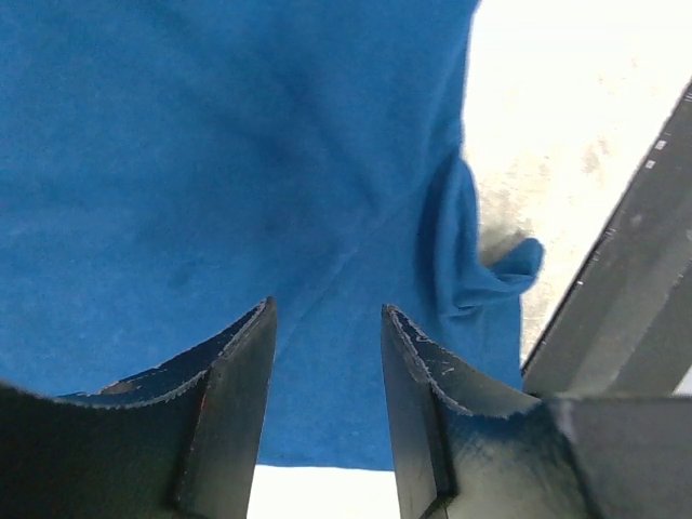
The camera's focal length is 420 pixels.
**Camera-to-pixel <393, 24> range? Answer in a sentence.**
Relative to the camera, pixel <393, 24> sits at a depth of 17.6 cm.

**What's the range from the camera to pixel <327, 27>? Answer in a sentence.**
The distance from the camera to pixel <327, 27> is 17.1 cm.

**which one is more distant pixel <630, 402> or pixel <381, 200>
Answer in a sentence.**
Depth comparison of pixel <630, 402> and pixel <381, 200>: the farther is pixel <381, 200>.

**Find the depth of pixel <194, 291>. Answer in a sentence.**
Pixel <194, 291> appears at a camera distance of 19.7 cm.

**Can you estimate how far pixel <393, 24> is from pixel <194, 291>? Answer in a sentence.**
distance from pixel <194, 291> to pixel <393, 24> is roughly 14.7 cm

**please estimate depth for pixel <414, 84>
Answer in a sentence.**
Pixel <414, 84> is at a depth of 18.6 cm.

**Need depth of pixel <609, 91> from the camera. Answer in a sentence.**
The distance from the camera to pixel <609, 91> comes out to 21.1 cm.

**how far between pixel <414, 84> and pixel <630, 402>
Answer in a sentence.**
Pixel <414, 84> and pixel <630, 402> sit about 17.8 cm from each other.

